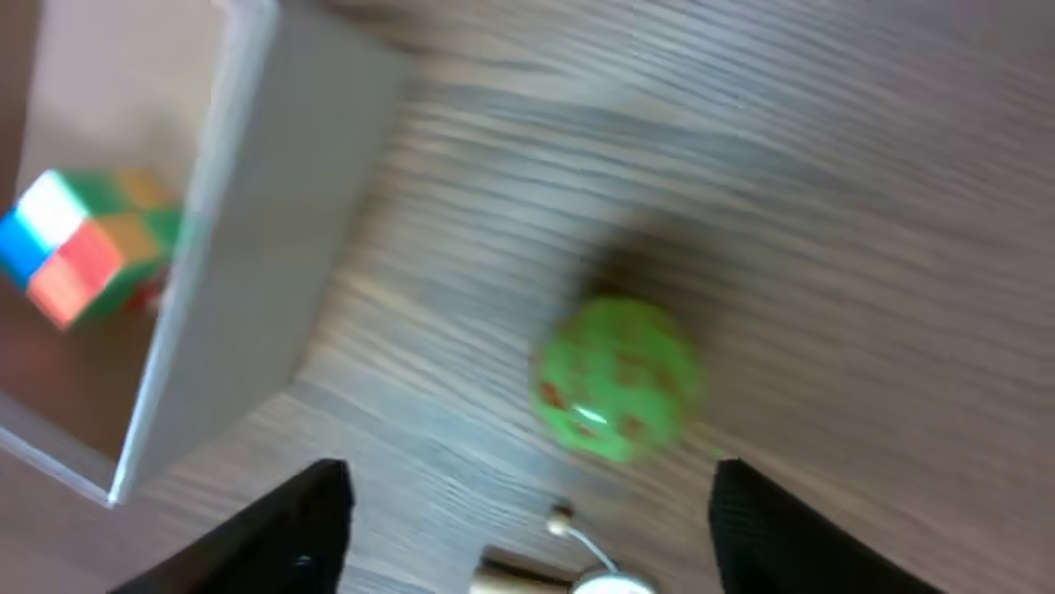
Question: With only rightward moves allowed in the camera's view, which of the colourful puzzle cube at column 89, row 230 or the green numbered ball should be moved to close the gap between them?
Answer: The colourful puzzle cube.

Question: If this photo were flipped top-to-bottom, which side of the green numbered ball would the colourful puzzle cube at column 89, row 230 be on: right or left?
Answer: Left.

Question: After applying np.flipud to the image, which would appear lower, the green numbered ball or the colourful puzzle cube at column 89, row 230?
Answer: The colourful puzzle cube.

